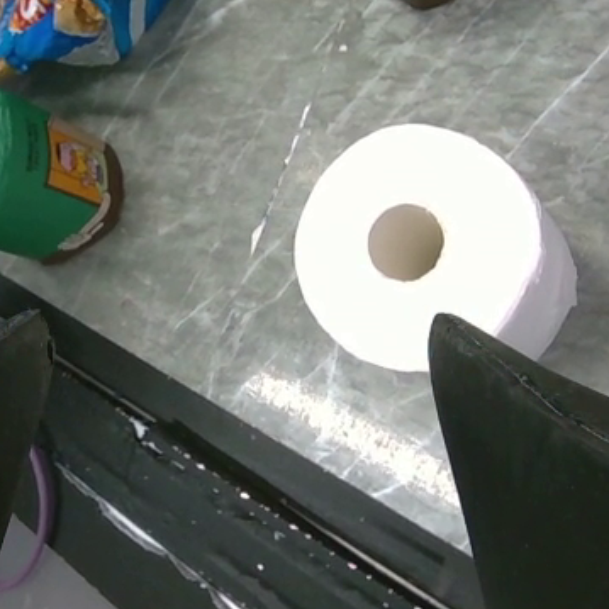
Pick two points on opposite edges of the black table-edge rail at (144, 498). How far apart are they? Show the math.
Actual span ≈ 15.5 cm
Edge pixels: (94, 583), (205, 399)
Apparent span = √((205 - 94)² + (583 - 399)²) = 215 px
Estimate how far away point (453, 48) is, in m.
0.407
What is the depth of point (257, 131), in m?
0.475
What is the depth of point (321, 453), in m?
0.401
